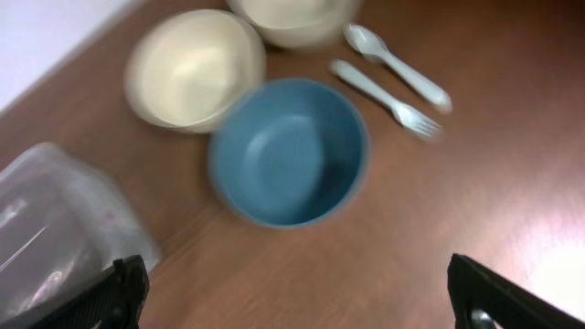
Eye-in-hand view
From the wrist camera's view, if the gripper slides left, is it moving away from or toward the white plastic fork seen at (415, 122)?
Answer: away from
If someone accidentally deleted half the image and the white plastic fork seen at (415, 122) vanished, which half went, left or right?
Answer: right
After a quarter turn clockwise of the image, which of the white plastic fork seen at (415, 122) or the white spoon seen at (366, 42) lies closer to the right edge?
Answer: the white spoon
